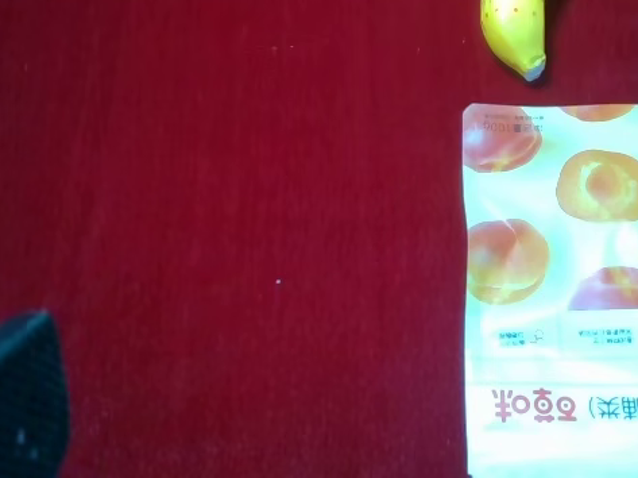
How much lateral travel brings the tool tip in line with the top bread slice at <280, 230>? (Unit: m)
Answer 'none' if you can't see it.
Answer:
none
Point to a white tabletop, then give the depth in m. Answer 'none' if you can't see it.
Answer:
none
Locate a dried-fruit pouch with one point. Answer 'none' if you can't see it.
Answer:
<602, 277>
